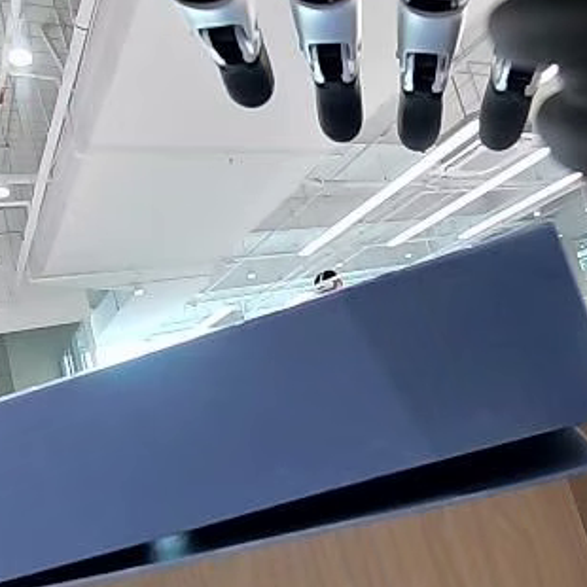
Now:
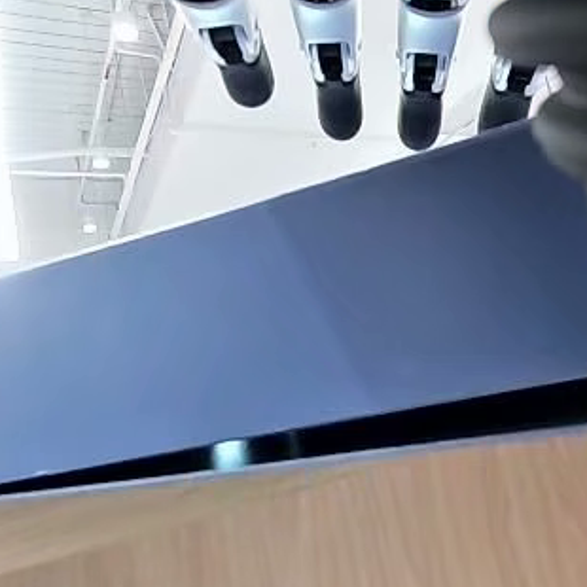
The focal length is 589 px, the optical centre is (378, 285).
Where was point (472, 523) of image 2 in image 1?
[408, 532]
